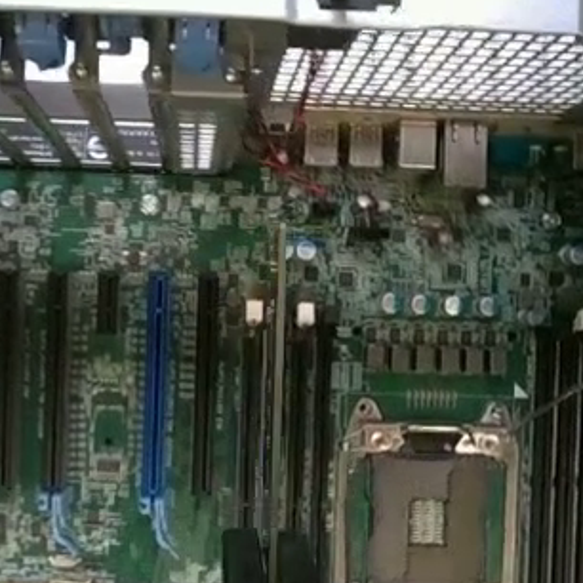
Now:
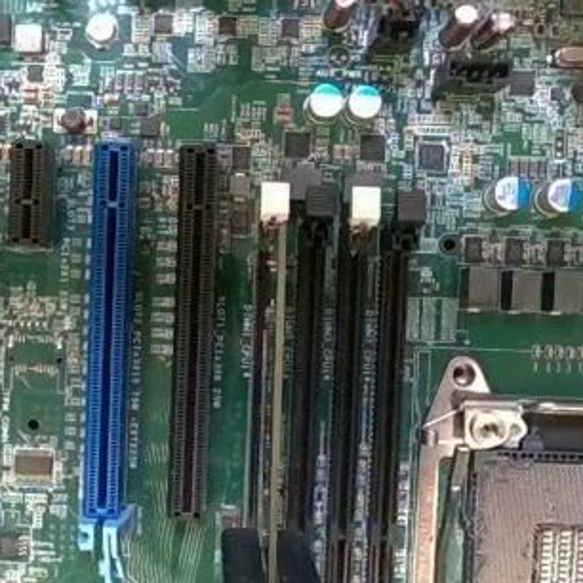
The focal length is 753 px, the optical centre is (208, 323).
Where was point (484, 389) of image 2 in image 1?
[378, 417]
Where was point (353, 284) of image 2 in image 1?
[300, 355]
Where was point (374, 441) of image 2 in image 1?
[313, 448]
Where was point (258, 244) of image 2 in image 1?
[243, 332]
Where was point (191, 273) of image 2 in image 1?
[205, 349]
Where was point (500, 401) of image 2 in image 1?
[386, 424]
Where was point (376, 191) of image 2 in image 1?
[312, 306]
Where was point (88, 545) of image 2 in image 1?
[146, 511]
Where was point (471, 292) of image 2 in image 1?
[369, 359]
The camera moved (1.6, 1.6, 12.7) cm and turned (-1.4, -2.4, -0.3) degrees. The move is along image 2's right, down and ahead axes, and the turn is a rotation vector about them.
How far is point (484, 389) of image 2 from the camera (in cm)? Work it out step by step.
Same point in image 1: (378, 417)
Lens distortion: small
Without the rotation = (378, 417) rotated by (1.4, 2.4, 0.3) degrees = (411, 400)
Parallax in x = 411 - 484 = -73 px
Pixels from centre = 411 - 208 = 203 px
Depth = (focal length * move right - pixels from centre * move ahead) / parallax = (753 * 1.6 - 203 * 12.7) / (-73) = (1204.8 - 2578.1) / (-73) = -1373.3 / (-73) = 18.8 cm
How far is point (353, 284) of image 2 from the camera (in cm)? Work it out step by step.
Same point in image 1: (300, 355)
Lens distortion: small
Without the rotation = (300, 355) rotated by (1.4, 2.4, 0.3) degrees = (332, 337)
Parallax in y = 337 - 284 = 53 px
Pixels from centre = 337 - 323 = 14 px
Depth = (focal length * move down - pixels from centre * move ahead) / parallax = (753 * 1.6 - 14 * 12.7) / 53 = (1204.8 - 177.8) / 53 = 1027 / 53 = 19.4 cm
